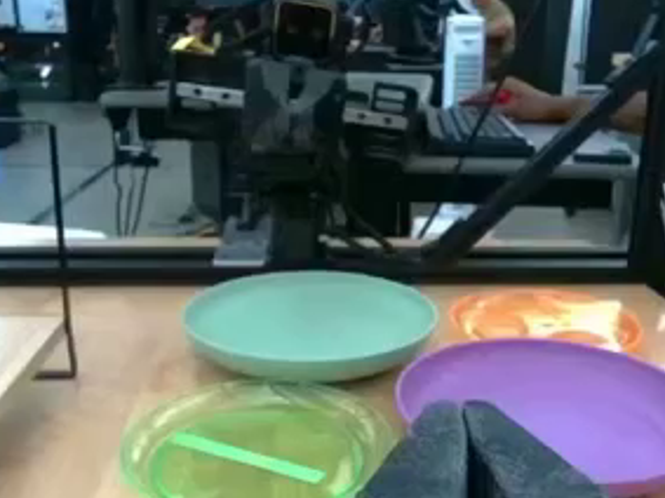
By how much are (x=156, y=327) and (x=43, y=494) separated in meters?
0.243

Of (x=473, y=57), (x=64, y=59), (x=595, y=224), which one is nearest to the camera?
(x=595, y=224)

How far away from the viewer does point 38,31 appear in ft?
15.557

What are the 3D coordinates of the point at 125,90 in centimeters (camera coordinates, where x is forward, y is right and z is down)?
(110.0, -28.4, -21.7)

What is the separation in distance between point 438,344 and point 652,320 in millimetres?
212

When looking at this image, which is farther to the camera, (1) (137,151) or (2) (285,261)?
(1) (137,151)

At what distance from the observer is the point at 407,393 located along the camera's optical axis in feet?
1.581

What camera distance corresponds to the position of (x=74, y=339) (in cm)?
61.8

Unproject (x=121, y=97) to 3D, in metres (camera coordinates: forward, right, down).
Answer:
(1.091, -0.288, -0.206)

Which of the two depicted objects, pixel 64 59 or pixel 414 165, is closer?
pixel 414 165

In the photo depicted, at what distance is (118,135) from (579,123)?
67.7 cm

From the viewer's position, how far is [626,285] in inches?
30.02

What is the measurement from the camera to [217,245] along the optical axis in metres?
0.815

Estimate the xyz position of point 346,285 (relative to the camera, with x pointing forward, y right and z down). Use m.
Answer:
(0.667, 0.014, 0.033)

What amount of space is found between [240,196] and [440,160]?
13.06 inches

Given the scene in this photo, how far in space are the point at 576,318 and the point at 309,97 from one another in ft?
0.963

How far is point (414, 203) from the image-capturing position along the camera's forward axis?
108.0 cm

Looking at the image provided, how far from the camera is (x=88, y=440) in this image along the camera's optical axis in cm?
46.3

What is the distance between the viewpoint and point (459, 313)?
64.7 centimetres

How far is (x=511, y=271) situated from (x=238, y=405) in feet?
1.198

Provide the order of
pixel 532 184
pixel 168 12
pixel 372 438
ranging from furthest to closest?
pixel 168 12 > pixel 532 184 > pixel 372 438

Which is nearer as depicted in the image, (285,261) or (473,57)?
(285,261)

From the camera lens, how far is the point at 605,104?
0.747 metres
